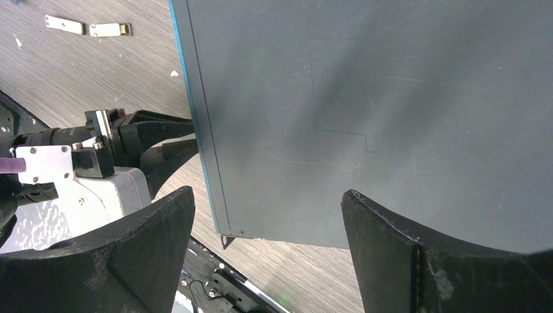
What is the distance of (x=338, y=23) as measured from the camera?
20.1 cm

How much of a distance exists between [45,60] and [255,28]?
0.354 metres

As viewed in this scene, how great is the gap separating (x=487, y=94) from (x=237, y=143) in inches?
7.58

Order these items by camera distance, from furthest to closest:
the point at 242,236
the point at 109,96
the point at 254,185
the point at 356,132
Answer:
1. the point at 109,96
2. the point at 242,236
3. the point at 254,185
4. the point at 356,132

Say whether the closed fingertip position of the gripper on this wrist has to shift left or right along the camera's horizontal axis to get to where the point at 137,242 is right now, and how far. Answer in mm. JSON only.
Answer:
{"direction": "left", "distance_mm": 39}

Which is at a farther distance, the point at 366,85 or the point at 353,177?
the point at 353,177

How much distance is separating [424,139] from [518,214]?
8.1cm

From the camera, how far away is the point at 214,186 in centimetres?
29.1

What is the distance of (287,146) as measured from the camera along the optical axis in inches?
9.66

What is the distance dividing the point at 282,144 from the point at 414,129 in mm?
104

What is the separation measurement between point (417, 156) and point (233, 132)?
0.155 m

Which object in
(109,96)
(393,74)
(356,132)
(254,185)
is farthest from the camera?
(109,96)

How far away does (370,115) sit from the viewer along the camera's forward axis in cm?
21.1

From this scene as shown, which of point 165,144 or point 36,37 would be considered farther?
point 36,37

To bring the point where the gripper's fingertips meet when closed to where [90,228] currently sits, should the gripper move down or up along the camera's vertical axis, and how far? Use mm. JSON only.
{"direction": "down", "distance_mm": 21}

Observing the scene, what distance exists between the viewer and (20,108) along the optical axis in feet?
1.483

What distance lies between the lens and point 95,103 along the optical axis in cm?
38.2

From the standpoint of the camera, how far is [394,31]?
0.189m

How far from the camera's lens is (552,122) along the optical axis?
0.562 feet

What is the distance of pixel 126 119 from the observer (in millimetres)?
235

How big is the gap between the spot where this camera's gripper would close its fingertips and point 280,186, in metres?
0.112

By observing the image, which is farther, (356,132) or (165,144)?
(165,144)

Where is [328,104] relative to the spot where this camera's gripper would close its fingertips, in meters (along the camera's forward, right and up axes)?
(0.072, 0.046, 0.061)

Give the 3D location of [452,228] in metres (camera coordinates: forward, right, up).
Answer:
(0.213, 0.137, -0.052)

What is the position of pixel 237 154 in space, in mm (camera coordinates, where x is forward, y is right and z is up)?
(268, -34, 5)

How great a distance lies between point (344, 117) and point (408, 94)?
4.7cm

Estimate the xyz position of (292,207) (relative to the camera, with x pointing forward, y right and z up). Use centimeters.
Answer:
(26.2, 1.8, -4.4)
